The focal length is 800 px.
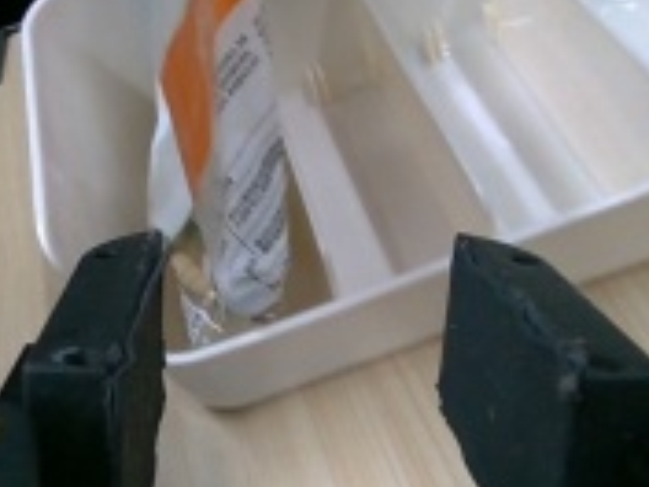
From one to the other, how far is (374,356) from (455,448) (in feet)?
0.120

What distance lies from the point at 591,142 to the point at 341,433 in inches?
5.12

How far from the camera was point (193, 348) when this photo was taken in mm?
227

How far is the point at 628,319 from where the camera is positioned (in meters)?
0.259

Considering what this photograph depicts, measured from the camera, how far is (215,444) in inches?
10.26

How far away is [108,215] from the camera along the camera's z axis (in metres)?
0.264

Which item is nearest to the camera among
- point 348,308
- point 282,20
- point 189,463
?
point 348,308

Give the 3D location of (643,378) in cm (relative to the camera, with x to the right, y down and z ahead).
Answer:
(2.7, 1.2, 7.3)

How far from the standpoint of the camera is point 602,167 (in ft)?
0.924

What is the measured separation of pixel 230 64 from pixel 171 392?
0.383 ft

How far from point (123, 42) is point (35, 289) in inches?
4.16

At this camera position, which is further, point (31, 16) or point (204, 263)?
point (31, 16)

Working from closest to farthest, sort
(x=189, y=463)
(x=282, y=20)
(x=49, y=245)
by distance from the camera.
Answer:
(x=49, y=245) → (x=189, y=463) → (x=282, y=20)

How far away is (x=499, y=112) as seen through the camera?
31.8cm

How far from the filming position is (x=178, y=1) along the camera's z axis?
0.158 meters

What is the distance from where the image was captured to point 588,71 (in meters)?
0.268

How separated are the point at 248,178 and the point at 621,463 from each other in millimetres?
169

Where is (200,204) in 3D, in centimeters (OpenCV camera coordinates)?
(-3.0, -0.9, 19.4)

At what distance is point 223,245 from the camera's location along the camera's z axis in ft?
0.738

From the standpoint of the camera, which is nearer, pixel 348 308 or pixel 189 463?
pixel 348 308

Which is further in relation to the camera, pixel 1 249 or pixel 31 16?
pixel 1 249

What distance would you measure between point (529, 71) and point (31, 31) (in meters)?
0.186

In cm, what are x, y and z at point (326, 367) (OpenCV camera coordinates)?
(0.0, 3.9, 25.3)
